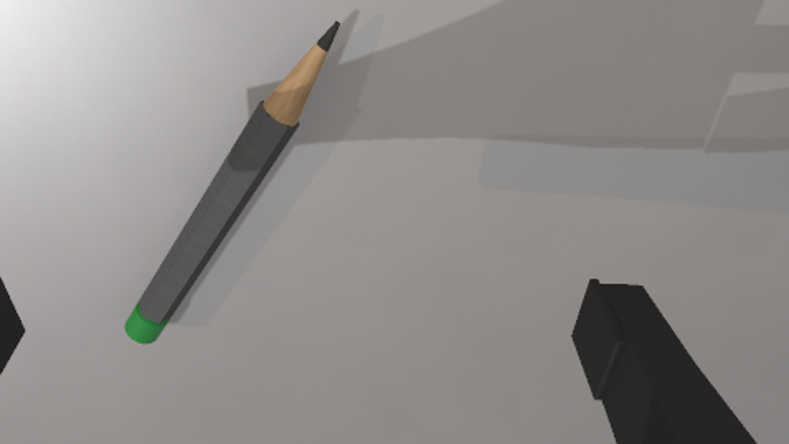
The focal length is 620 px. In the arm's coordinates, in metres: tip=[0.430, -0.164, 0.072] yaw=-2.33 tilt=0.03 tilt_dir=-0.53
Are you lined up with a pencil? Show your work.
Pencil: at (228, 193)
Going straight down, the gripper lands at: (316, 152)
Error right in the image: about -0.021 m
Error up in the image: about -0.006 m
Image right, in the arm's axes = (cos(yaw), sin(yaw)) = (cos(-2.33), sin(-2.33)) = (-0.688, -0.725)
Image up, in the arm's axes = (-sin(yaw), cos(yaw)) = (0.725, -0.688)
Move = error right * image right + error up * image up = -0.021 * (-0.688, -0.725) + (-0.006) * (0.725, -0.688) = (0.010, 0.019) m
Target = tip + move = (0.430, -0.164) + (0.010, 0.019) = (0.440, -0.145) m
Length of the move = sqrt(0.010^2 + 0.019^2) = 0.021 m
Lined up (within 0.02 m)? 0.021 >= 0.02, so no
